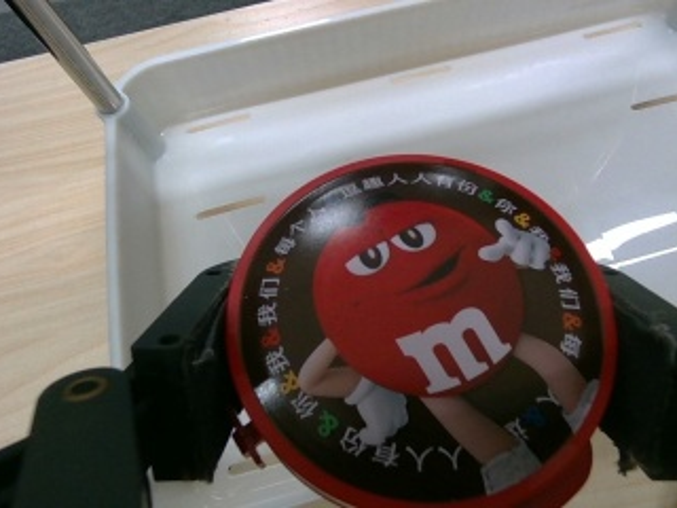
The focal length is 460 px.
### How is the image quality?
Slightly soft, with some glare

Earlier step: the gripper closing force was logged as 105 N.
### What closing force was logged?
The logged closing force was 105 N.

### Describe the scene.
A black gripper holds a round red container decorated with a red cartoon candy character and Chinese text. Behind it is a white plastic tray with slots and a metal post, resting on a light wood surface.

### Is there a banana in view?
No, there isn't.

### Can you tell if the red candy tin at pixel (x=422, y=329) is closer to the camera than the spot at pixel (x=606, y=66)? True or false?
True

### What's the range from the camera to the spot at pixel (x=174, y=123)? Use inches.
10.0

